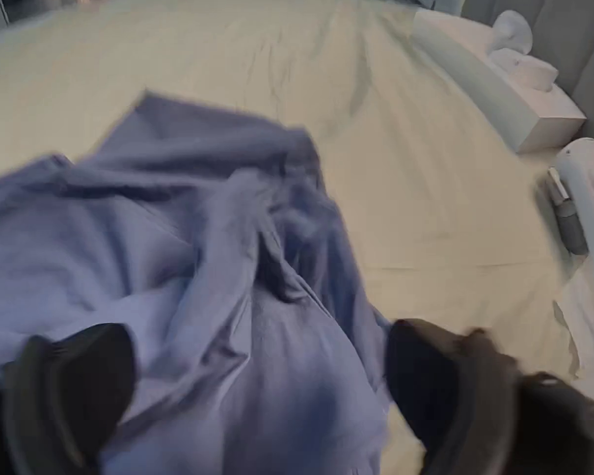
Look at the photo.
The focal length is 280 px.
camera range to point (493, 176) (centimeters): 25.2
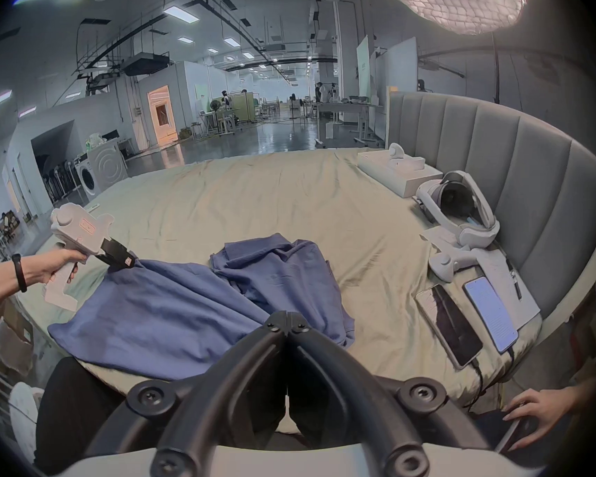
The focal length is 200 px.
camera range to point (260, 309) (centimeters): 26.9
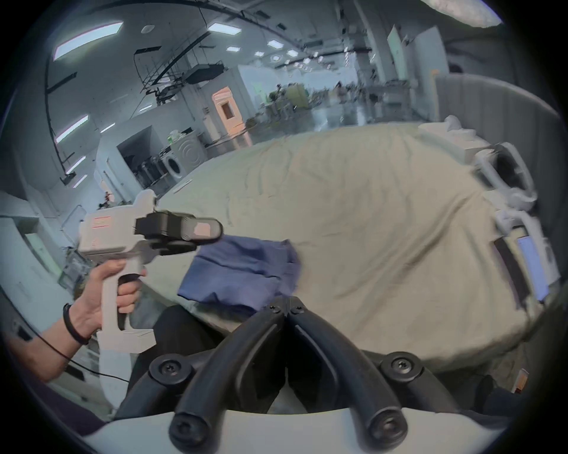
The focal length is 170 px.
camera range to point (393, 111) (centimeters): 222.8
